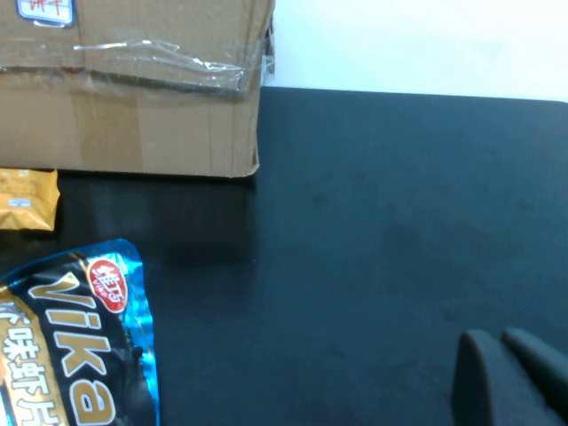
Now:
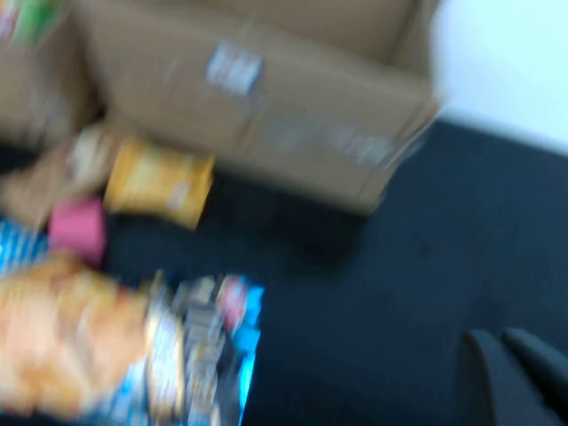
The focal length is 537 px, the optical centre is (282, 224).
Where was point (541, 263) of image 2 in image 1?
[435, 169]
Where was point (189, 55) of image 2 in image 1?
out of view
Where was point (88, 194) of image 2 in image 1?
out of view
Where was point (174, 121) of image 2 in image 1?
out of view
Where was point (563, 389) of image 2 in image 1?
on the gripper
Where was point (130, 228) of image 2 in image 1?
out of view
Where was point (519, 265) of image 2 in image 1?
[415, 176]
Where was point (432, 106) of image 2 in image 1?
out of view
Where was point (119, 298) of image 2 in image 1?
out of view
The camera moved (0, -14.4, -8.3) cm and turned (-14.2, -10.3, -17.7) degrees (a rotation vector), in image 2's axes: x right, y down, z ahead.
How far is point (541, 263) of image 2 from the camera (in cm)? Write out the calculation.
Same point in image 1: (435, 169)
Lens distortion: small
Corrected for the turn = (435, 169) rotated by (14.2, 10.3, 17.7) degrees = (589, 93)
Parallax in y = 93 - 263 = -170 px
Pixels from centre = 93 - 224 = -131 px
Depth = (focal length × move down - pixels from centre × move ahead) / parallax = (537 × (-14.4) - (-131) × (-8.3)) / (-170) = (-7732.8 - 1087.3) / (-170) = -8820.1 / (-170) = 51.9 cm
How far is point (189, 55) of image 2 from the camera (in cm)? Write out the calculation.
Same point in image 1: out of view, so can't triangulate
Estimated depth ≈ 40.1 cm
